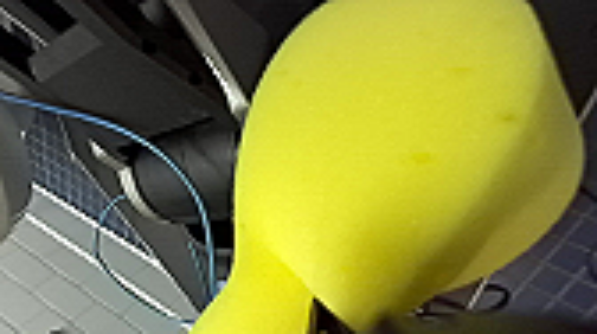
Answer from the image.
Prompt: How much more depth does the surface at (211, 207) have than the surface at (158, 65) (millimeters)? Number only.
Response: 84

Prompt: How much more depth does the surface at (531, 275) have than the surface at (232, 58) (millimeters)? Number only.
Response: 384

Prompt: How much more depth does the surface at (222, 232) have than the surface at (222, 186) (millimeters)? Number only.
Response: 119

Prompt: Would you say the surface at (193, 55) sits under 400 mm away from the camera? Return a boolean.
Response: true

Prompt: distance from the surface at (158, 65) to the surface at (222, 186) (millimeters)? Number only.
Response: 103

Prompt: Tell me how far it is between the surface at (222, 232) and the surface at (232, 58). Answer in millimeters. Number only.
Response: 224

